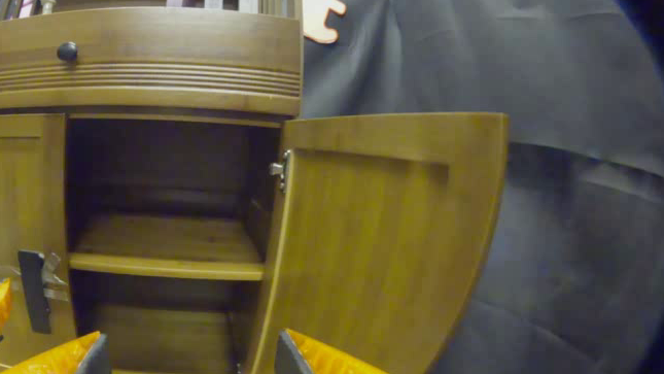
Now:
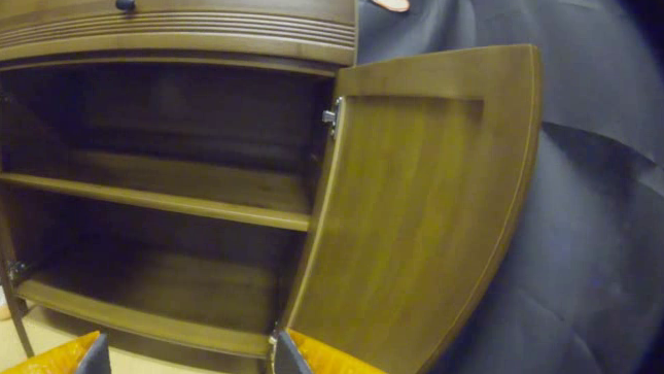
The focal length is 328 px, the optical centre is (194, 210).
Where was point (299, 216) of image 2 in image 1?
[251, 267]
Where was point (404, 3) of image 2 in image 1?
[332, 34]
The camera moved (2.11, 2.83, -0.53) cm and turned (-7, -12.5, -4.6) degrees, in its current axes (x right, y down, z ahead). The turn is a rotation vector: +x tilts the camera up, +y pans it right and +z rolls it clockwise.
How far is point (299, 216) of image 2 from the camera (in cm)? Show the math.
In image 1: (251, 267)
Lens distortion: too large to triangulate
Estimated depth ~ 34.2 cm
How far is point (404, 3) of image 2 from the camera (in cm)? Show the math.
In image 1: (332, 34)
Lens distortion: too large to triangulate
Estimated depth ~ 74.9 cm
